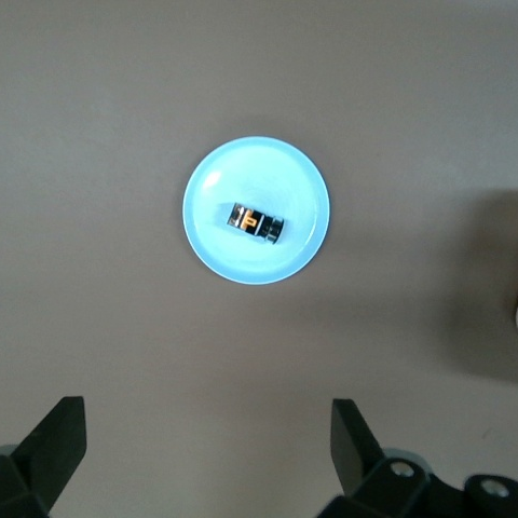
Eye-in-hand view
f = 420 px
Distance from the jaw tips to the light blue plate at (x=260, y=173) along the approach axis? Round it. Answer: About 0.38 metres along the axis.
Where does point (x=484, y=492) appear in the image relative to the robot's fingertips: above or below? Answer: Point (x=484, y=492) appears below the robot's fingertips in the image.
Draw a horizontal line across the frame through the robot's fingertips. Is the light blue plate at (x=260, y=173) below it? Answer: No.
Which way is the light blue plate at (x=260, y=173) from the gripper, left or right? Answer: It's right for the light blue plate at (x=260, y=173).
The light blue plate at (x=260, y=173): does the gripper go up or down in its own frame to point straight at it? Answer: Shift up.
